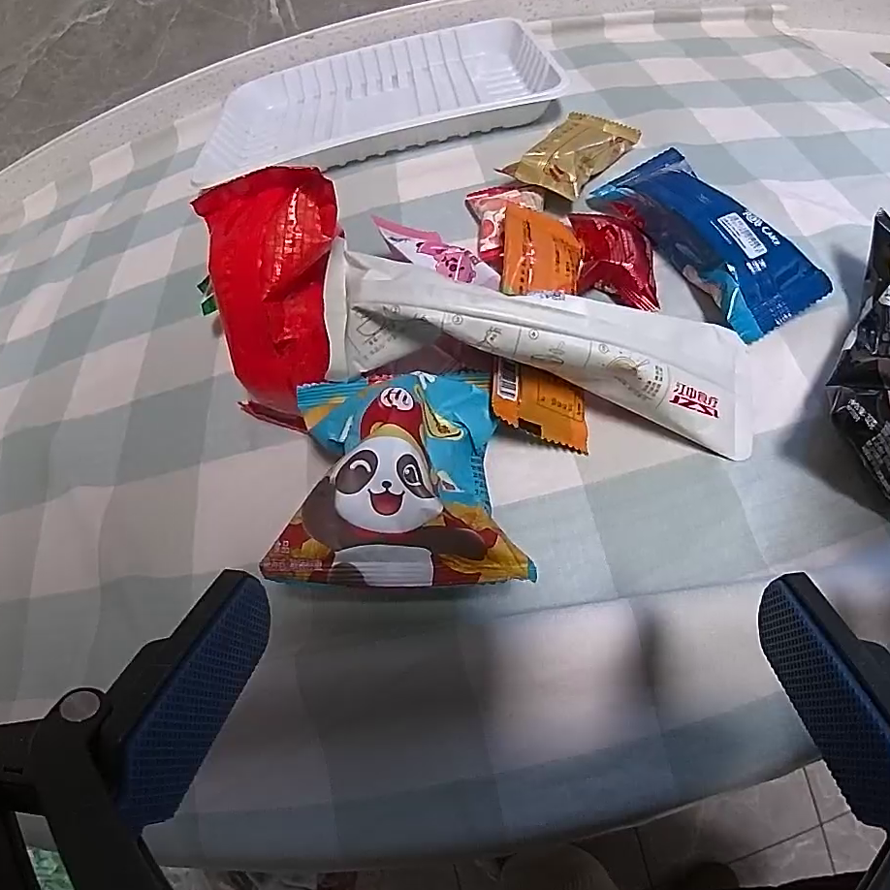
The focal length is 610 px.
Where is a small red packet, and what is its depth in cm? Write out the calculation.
Location: (619, 258)
Opposite edges: (582, 263), (652, 260)
Size in pixels = √((652 − 582)² + (263 − 260)²) = 70 px
Real size ≈ 3.4 cm
Distance = focal length × real size / size in pixels = 610 × 3.4 / 70 = 29.6 cm
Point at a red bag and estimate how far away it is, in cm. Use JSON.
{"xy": [274, 267], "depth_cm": 23.1}
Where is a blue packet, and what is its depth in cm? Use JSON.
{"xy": [715, 238], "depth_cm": 26.5}
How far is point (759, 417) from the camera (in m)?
0.238
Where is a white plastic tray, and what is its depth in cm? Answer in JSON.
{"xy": [386, 86], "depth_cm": 48.0}
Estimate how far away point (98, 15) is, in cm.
38.7
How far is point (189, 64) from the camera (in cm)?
46.9
